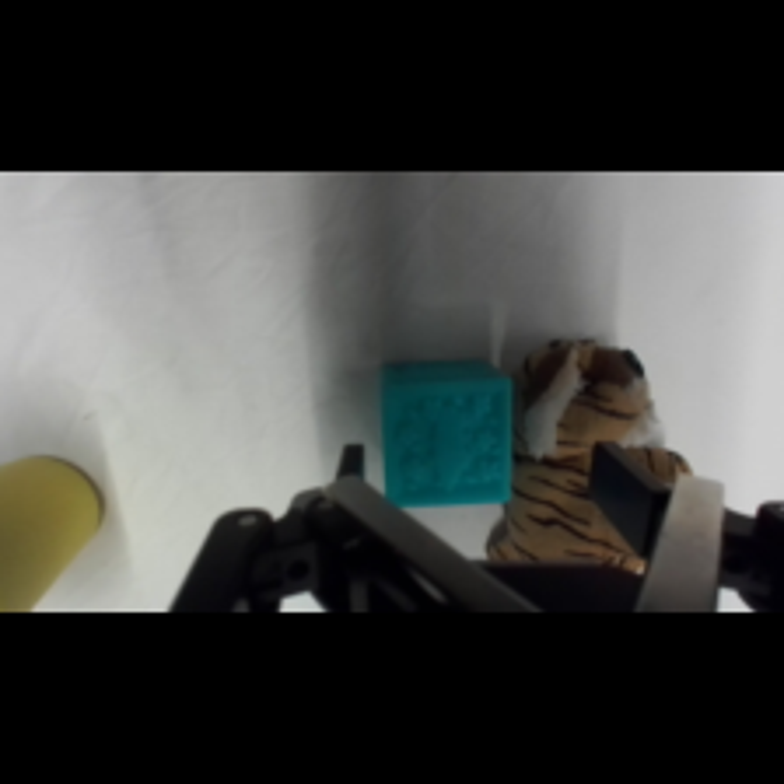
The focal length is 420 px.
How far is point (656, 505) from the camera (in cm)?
11.3
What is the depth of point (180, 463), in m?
0.225
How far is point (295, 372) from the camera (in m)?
0.217
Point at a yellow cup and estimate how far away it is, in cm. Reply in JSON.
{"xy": [50, 509], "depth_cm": 19.6}
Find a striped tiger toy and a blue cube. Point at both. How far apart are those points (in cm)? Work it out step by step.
Striped tiger toy: pixel (572, 397), depth ~ 17.6 cm
Blue cube: pixel (446, 425), depth ~ 17.7 cm
Gap in the image plane ~ 5.3 cm
Depth gap = 17.7 - 17.6 = 0.1 cm
Total distance = sqrt(gap in the image plane**2 + depth gap**2) = sqrt(5.3**2 + 0.1**2) = 5.3 cm
